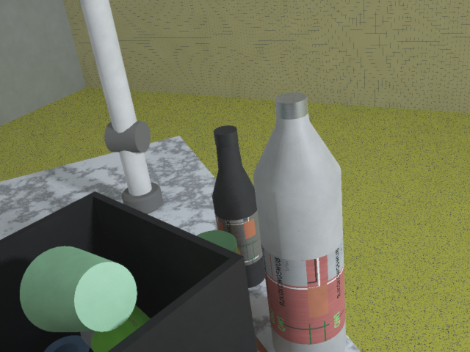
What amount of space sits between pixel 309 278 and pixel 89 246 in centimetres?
30.4

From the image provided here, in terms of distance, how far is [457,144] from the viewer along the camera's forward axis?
270.9 centimetres

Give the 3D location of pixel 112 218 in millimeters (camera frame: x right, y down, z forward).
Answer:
(-154, 53, 634)

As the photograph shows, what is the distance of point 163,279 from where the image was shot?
610 millimetres

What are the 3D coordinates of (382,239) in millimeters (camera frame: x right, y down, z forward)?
(595, 257, 2043)

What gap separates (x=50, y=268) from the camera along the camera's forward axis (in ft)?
1.565

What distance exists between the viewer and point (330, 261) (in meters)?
0.515

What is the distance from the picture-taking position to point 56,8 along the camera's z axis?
4264 mm

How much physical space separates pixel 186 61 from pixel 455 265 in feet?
8.895

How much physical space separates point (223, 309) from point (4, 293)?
0.903ft

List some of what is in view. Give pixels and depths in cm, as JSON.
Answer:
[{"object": "bottle", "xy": [301, 233], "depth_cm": 49.1}]

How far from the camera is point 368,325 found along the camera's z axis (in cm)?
163.9

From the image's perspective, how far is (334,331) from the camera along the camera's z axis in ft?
1.838

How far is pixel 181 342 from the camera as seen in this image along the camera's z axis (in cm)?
45.3

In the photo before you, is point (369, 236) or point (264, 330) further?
point (369, 236)

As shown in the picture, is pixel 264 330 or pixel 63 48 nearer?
pixel 264 330

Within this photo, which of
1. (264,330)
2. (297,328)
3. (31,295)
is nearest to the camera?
(31,295)

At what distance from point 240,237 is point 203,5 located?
3.260 m
